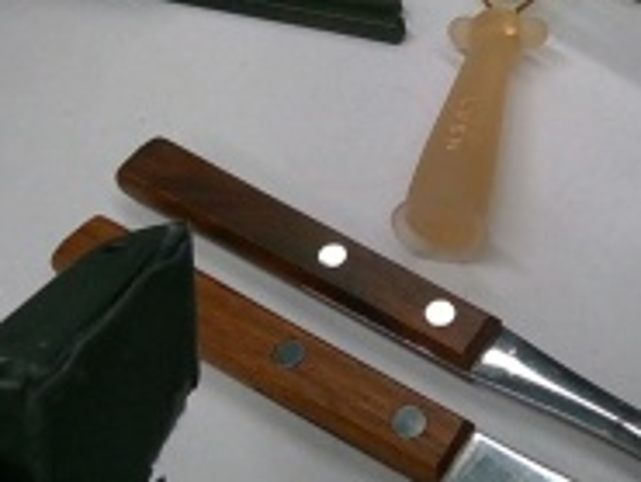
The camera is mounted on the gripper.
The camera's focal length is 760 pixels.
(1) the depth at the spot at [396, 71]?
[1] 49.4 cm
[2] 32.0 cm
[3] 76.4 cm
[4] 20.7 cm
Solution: 4
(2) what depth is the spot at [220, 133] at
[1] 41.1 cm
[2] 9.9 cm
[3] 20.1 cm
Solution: 3
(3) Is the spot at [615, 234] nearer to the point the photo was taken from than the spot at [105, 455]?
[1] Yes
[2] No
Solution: 2
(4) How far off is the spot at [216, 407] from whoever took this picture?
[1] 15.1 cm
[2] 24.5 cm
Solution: 1
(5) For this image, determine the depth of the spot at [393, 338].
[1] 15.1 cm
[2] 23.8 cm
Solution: 1
